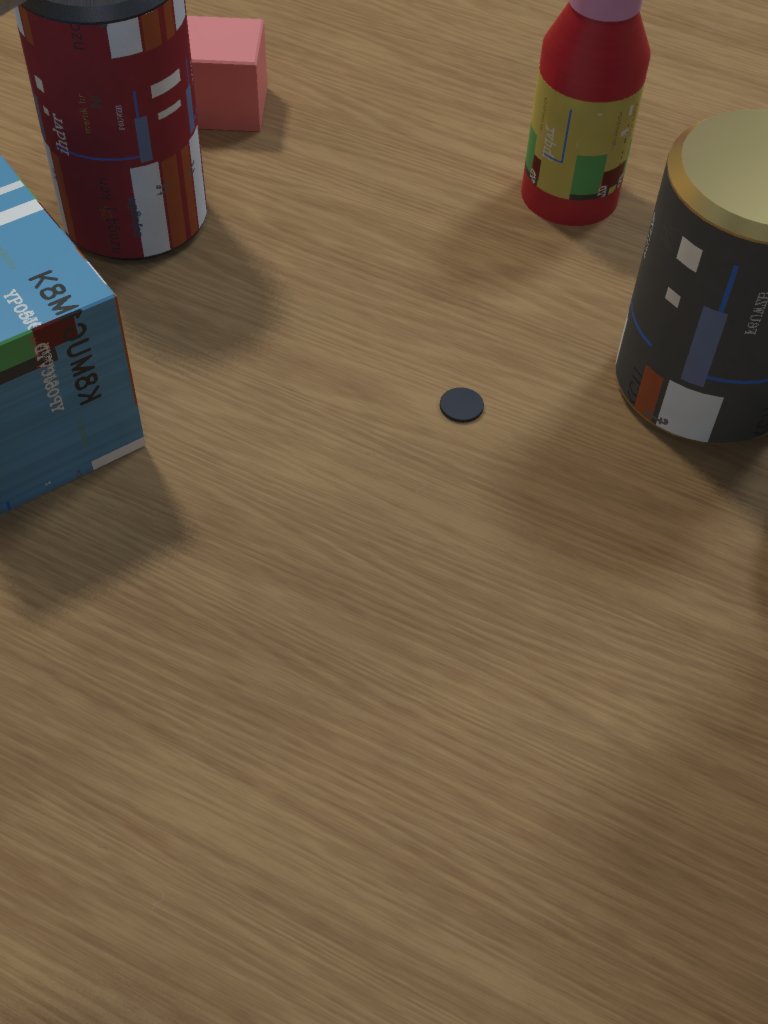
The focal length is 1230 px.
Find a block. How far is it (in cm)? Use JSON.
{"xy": [228, 72], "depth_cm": 58.3}
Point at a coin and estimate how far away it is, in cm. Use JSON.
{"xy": [461, 405], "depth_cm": 50.0}
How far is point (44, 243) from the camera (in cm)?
43.5
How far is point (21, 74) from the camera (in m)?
0.633
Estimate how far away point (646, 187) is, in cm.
59.2
